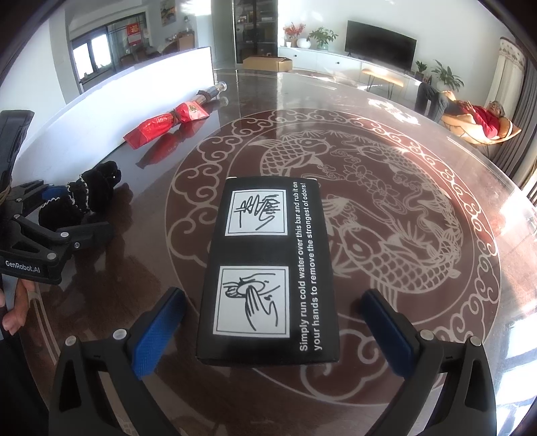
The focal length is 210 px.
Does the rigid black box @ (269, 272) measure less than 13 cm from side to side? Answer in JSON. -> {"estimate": true}
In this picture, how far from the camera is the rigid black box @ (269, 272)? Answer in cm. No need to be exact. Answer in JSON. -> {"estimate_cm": 9}
